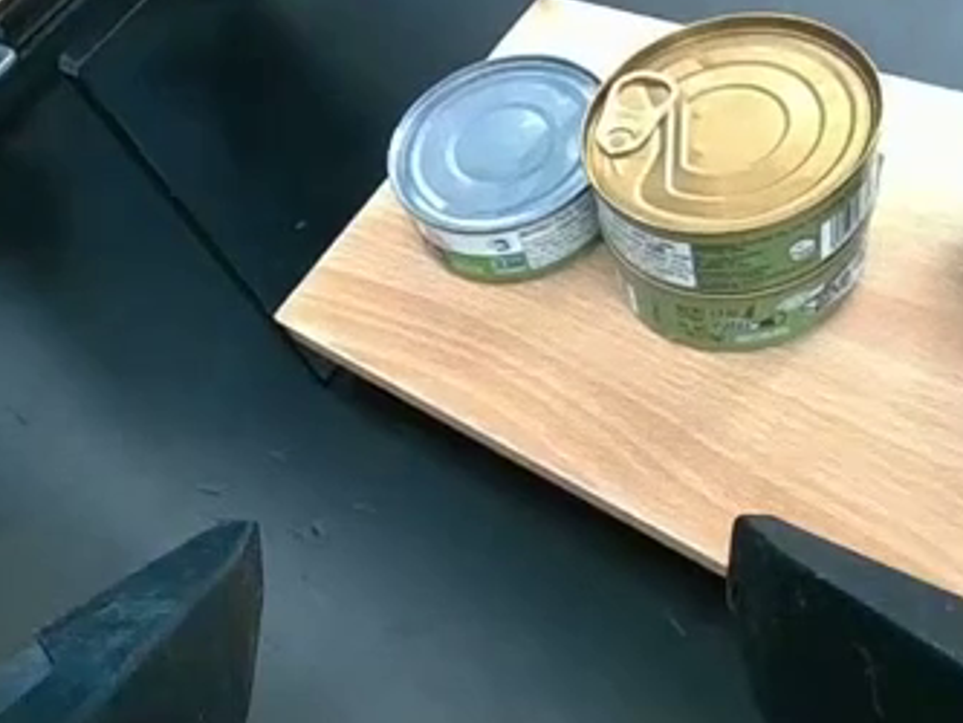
Work out how far the silver-lidded can at (495, 157) is from the camera's viewpoint. (in m) Round it. Leave out the unit. Answer: 0.34
distance camera the gold-lidded can at (738, 163)
(in m) Round it. Leave out the unit. Answer: 0.27
Let me know whether the gold-lidded can at (738, 163) exceeds 0.04 m in width. Answer: Yes
